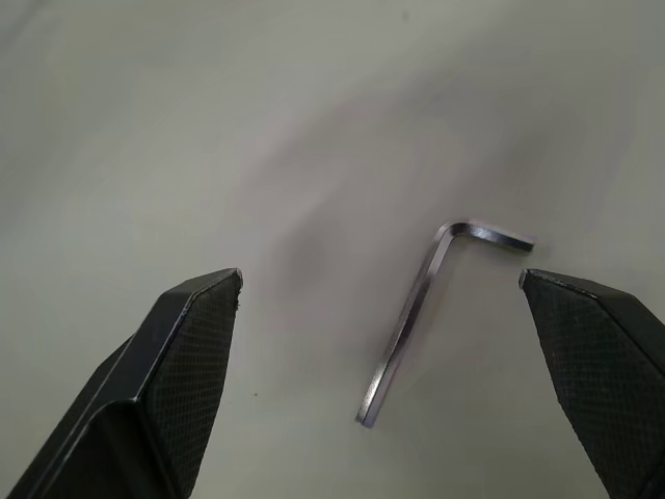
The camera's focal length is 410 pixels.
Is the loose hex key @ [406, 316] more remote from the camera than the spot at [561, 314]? Yes.
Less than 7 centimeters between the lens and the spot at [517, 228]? No.
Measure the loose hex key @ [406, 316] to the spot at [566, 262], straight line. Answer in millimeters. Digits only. 47
